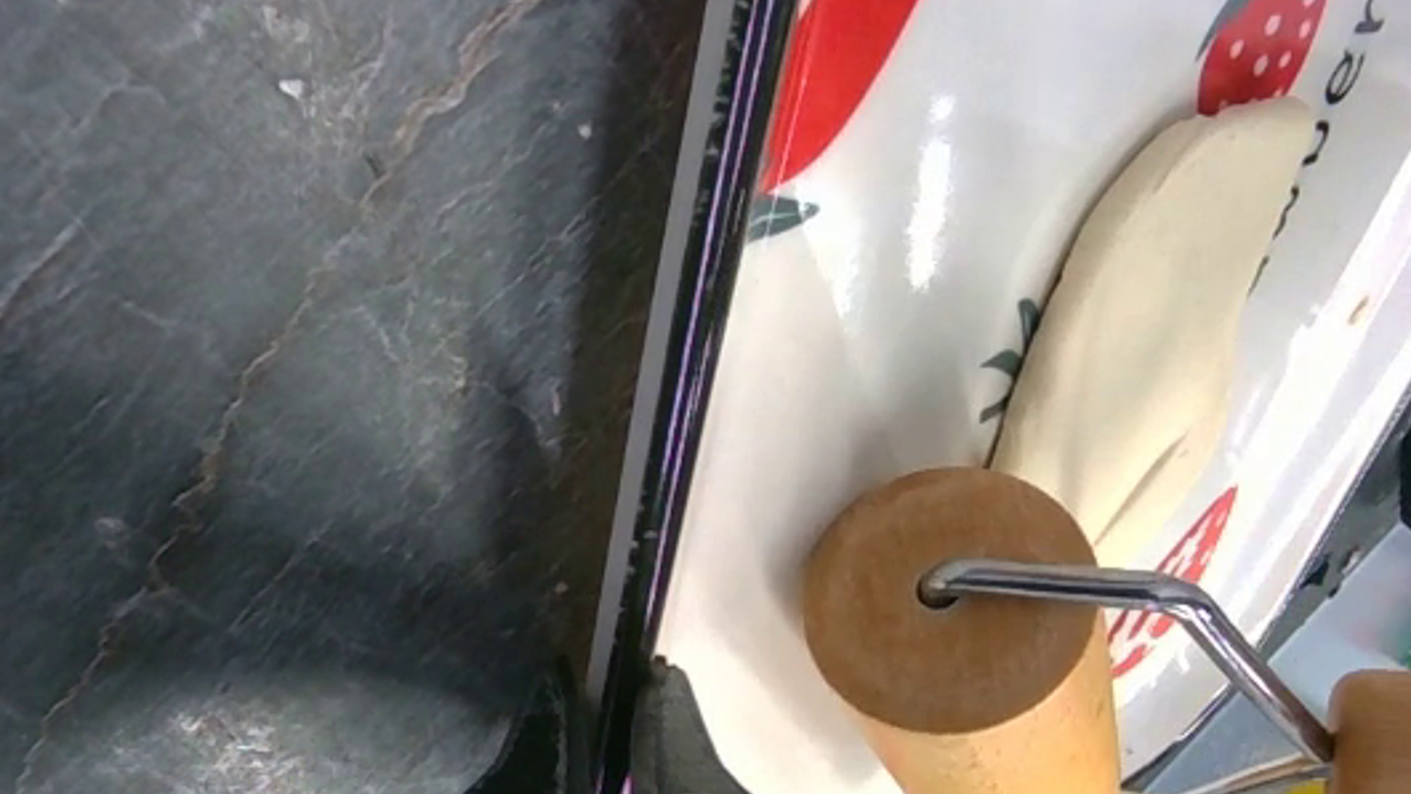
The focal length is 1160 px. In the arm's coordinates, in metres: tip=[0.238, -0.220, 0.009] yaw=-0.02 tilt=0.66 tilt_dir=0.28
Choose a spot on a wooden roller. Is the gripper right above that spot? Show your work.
Wooden roller: pixel (973, 680)
Spot straight below the gripper: (587, 663)
Gap right in the picture: about 0.040 m
Gap up in the picture: about -0.003 m
Picture right, in the arm's axes = (cos(yaw), sin(yaw)) = (cos(-0.02), sin(-0.02)) = (1.000, -0.020)
Picture up, in the arm's axes = (-sin(yaw), cos(yaw)) = (0.020, 1.000)
Move = gap right * picture right + gap up * picture up = 0.040 * (1.000, -0.020) + (-0.003) * (0.020, 1.000) = (0.040, -0.004) m
New position = tip + move = (0.238, -0.220) + (0.040, -0.004) = (0.278, -0.224) m
Length of the move = sqrt(0.040^2 + (-0.004)^2) = 0.040 m
Lined up (within 0.02 m)? 0.040 >= 0.02, so no
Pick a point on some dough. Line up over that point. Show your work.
Dough: pixel (1122, 382)
Spot straight below the gripper: (587, 663)
Gap right in the picture: about 0.107 m
Gap up in the picture: about 0.006 m
Picture right, in the arm's axes = (cos(yaw), sin(yaw)) = (cos(-0.02), sin(-0.02)) = (1.000, -0.020)
Picture up, in the arm's axes = (-sin(yaw), cos(yaw)) = (0.020, 1.000)
Move = gap right * picture right + gap up * picture up = 0.107 * (1.000, -0.020) + 0.006 * (0.020, 1.000) = (0.107, 0.004) m
New position = tip + move = (0.238, -0.220) + (0.107, 0.004) = (0.345, -0.216) m
Length of the move = sqrt(0.107^2 + 0.004^2) = 0.107 m
Lined up to begin with (within 0.02 m)? 0.107 >= 0.02, so no
